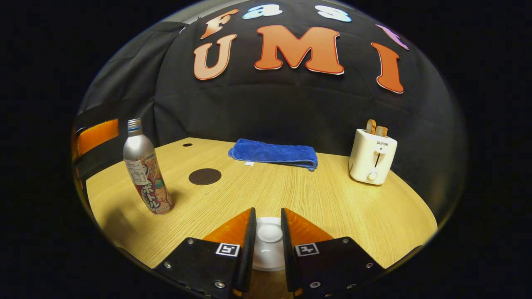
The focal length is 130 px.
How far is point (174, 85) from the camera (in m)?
0.554
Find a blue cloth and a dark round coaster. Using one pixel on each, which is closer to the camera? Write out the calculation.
Blue cloth: at (252, 150), depth ≈ 50.3 cm
Dark round coaster: at (204, 177), depth ≈ 34.1 cm
Comparison: 34.1 < 50.3
Answer: dark round coaster
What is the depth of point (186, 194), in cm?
25.9
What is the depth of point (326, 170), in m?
0.420
